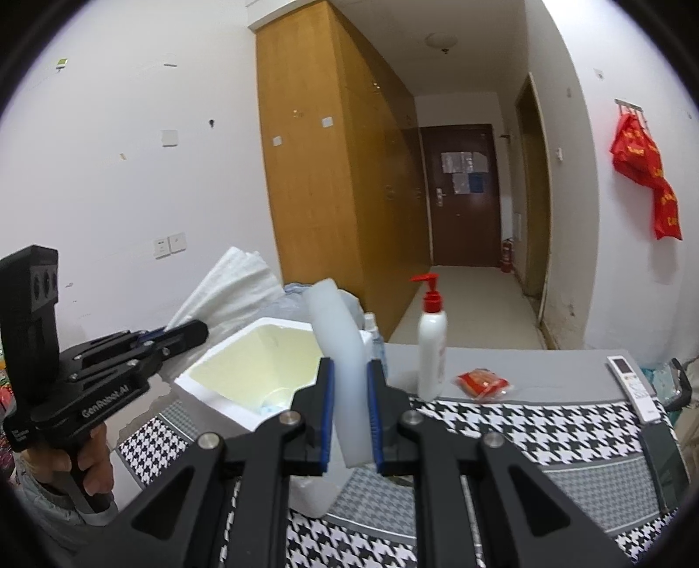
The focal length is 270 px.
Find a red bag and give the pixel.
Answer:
(647, 171)

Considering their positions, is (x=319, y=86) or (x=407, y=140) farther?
(x=407, y=140)

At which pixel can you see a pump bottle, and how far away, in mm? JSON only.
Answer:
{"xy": [431, 350], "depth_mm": 359}

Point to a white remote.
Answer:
[634,387]

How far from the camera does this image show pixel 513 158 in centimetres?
242.6

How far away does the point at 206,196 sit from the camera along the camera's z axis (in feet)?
3.838

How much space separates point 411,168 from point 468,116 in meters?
1.451

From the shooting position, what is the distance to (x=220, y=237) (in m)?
1.284

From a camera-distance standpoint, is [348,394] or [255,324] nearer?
[348,394]

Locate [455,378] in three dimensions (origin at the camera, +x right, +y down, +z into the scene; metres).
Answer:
(0.187, 0.144, 0.434)

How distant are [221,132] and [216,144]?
0.092 meters

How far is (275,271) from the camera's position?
171.8 centimetres

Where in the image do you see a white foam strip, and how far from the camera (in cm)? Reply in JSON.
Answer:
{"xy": [343, 350], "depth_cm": 12.5}

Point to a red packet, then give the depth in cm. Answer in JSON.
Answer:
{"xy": [483, 382], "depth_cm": 37.4}

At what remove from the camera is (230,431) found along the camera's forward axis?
0.661 feet

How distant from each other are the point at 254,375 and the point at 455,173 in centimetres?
375.5

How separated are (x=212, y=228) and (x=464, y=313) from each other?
210.2 cm

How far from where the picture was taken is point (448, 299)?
261.3 centimetres

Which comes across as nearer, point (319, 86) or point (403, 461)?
point (403, 461)

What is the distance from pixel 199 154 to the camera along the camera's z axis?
1080mm

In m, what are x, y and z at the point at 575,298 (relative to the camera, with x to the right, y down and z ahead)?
(1.277, 0.005, 1.117)

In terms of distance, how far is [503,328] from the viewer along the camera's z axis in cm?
191.4
